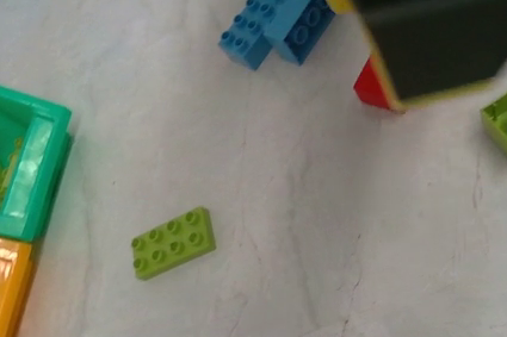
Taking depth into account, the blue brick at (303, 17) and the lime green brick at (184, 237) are 17.4 cm apart.
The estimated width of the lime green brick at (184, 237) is 3.2 cm.
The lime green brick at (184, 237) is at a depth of 32.5 cm.
